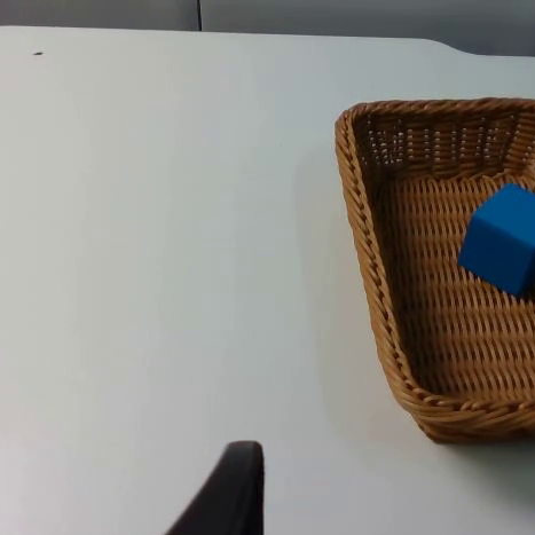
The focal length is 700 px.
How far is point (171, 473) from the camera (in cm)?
42.5
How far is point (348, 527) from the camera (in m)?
0.408
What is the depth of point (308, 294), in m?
0.522
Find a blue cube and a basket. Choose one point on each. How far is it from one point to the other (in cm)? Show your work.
Blue cube: pixel (512, 237), depth: about 48.1 cm
Basket: pixel (367, 259), depth: about 46.6 cm
Offset across the image: about 10.1 cm
Depth offset = 48.1 - 46.6 = 1.5 cm
Distance = sqrt(offset across the image^2 + depth offset^2) = sqrt(10.1^2 + 1.5^2) = 10.2 cm
